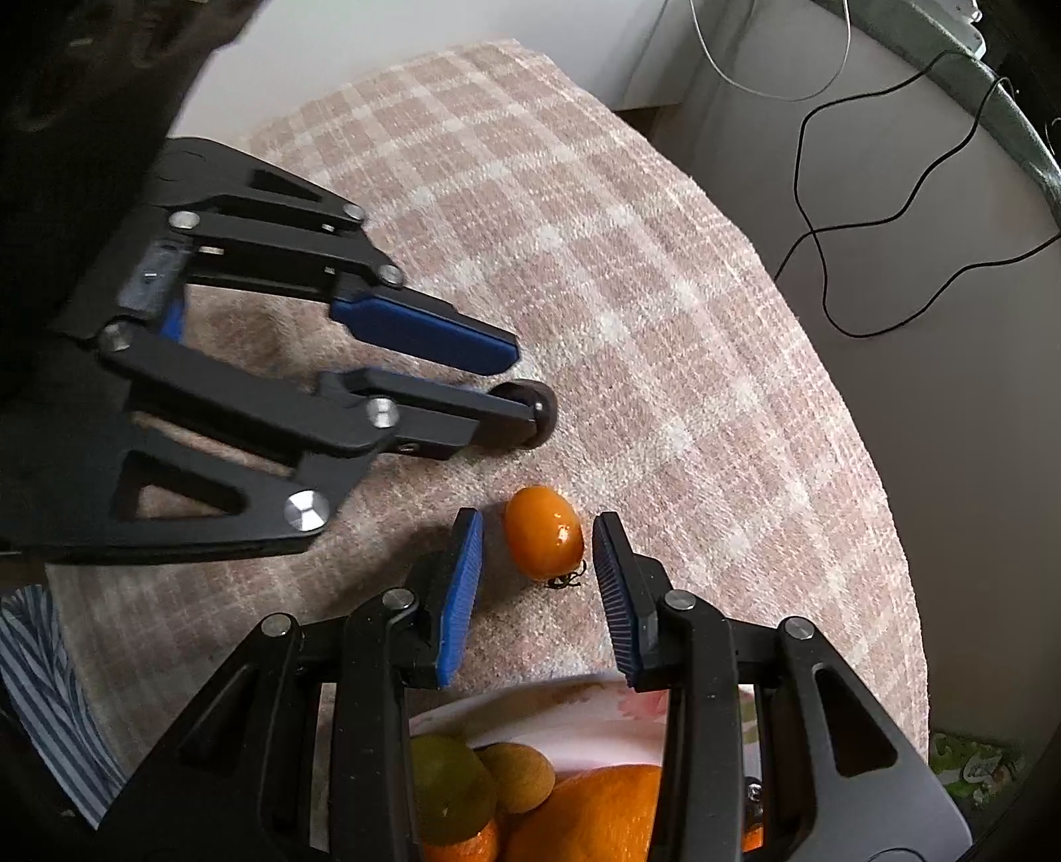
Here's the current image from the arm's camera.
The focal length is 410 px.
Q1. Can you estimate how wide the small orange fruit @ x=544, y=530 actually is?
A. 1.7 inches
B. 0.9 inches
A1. B

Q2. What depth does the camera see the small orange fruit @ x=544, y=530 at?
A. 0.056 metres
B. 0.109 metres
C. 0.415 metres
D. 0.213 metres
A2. B

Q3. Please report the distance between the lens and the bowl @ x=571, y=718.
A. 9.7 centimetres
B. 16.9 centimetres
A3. A

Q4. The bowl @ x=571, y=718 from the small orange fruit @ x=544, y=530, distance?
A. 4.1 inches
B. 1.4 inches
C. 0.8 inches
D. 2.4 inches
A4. D

